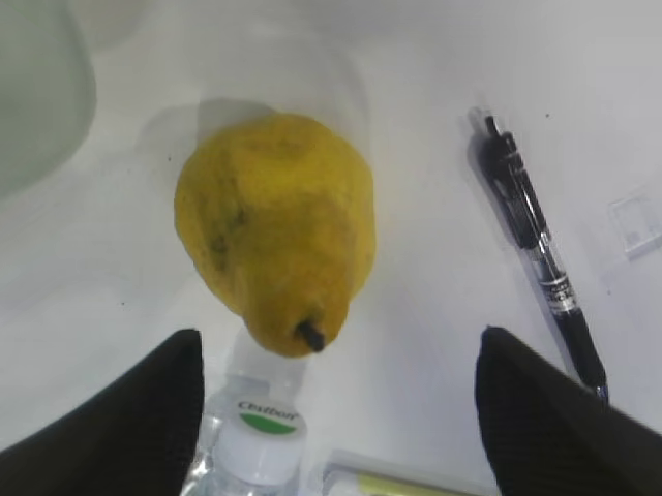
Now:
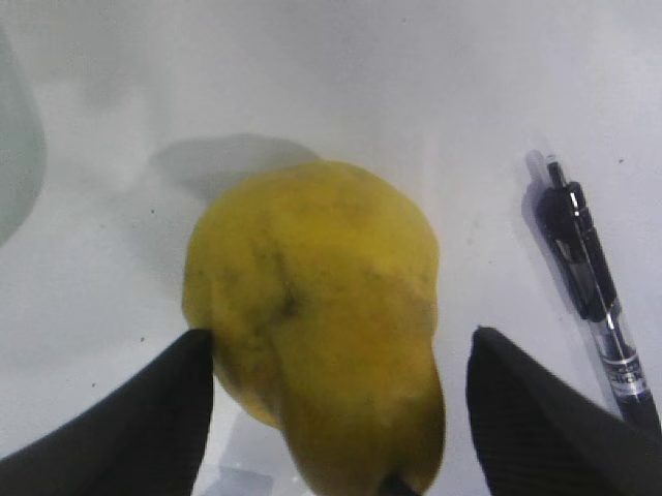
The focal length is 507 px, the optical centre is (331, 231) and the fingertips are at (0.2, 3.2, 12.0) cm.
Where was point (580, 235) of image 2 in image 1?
[513, 174]
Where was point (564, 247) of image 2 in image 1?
[501, 186]
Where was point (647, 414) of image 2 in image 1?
[578, 328]
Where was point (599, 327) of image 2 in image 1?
[534, 253]
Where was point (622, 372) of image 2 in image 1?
[554, 291]
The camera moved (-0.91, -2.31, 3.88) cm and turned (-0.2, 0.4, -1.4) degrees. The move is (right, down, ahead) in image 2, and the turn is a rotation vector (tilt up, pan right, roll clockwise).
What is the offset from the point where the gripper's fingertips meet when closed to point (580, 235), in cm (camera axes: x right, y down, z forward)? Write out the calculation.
In image 1: (513, 174)
Lens distortion: small
Without the rotation = (513, 174) rotated by (0.2, -0.4, 1.4) degrees = (510, 177)
Parallax in x = 510 − 580 = -70 px
Pixels from centre = 510 − 331 = 179 px
Depth = (focal length × move right − pixels from centre × move ahead) / parallax = (507 × (-0.91) − 179 × 3.88) / (-70) = (-461.37 − 694.52) / (-70) = -1155.89 / (-70) = 16.5 cm
Right of the camera = (x − centre x) × depth / focal length = (580 − 331) × 16.5 / 507 = 8.1 cm
Down from the camera = (y − centre y) × depth / focal length = (235 − 231) × 16.5 / 507 = 0.1 cm
From the fingertips = (right, down, depth) − fingertips = (8.1, 0.1, 16.5) − (0.2, 3.2, 12.0) = (7.9, -3.1, 4.5) cm
If I closed now, would that point be between the fingertips? no
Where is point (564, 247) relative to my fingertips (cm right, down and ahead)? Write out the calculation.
In image 1: (501, 186)
Lens distortion: small
Without the rotation = (501, 186) rotated by (0.2, -0.4, 1.4) degrees = (498, 188)
Parallax in x = 498 − 564 = -66 px
Pixels from centre = 498 − 331 = 167 px
Depth = (focal length × move right − pixels from centre × move ahead) / parallax = (507 × (-0.91) − 167 × 3.88) / (-66) = (-461.37 − 647.96) / (-66) = -1109.33 / (-66) = 16.8 cm
Right of the camera = (x − centre x) × depth / focal length = (564 − 331) × 16.8 / 507 = 7.7 cm
Down from the camera = (y − centre y) × depth / focal length = (247 − 231) × 16.8 / 507 = 0.5 cm
From the fingertips = (right, down, depth) − fingertips = (7.7, 0.5, 16.8) − (0.2, 3.2, 12.0) = (7.5, -2.7, 4.8) cm
If I closed now, would that point be between the fingertips? no
